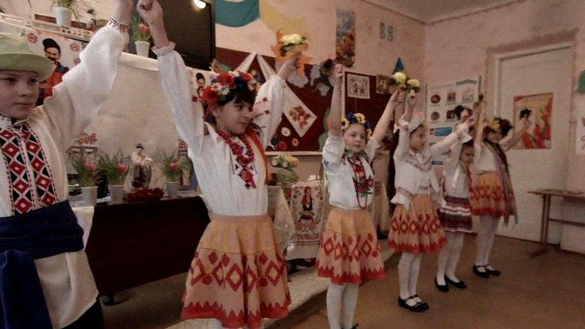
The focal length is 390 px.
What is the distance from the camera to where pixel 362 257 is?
200 centimetres

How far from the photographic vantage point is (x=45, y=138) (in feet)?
3.40

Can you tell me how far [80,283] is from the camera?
3.36 ft

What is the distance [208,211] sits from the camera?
93.5 inches

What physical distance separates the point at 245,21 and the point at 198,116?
7.77 feet

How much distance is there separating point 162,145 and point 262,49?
171 centimetres

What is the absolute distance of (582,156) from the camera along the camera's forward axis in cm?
400

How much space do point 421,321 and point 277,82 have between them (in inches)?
69.8

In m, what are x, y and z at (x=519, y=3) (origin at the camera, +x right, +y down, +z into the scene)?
(2.65, -1.88, 4.51)

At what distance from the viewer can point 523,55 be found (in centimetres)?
452

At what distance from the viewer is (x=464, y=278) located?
3.22 meters

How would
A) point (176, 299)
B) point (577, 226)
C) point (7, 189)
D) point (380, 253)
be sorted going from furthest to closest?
point (577, 226)
point (176, 299)
point (380, 253)
point (7, 189)

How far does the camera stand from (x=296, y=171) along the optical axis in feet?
12.8

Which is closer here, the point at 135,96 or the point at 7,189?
the point at 7,189

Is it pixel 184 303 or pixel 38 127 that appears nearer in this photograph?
pixel 38 127

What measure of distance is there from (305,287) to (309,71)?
2.21 meters

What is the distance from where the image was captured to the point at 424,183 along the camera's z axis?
8.39 feet

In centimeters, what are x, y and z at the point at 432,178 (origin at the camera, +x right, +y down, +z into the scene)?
(99, 10, 273)

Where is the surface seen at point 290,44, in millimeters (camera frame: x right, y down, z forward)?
(-8, -486, 1559)

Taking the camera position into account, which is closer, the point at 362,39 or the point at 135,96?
the point at 135,96

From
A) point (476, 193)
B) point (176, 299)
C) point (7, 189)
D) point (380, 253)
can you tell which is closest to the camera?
point (7, 189)

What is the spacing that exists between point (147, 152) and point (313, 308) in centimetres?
149

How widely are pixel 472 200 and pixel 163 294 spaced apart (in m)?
2.57
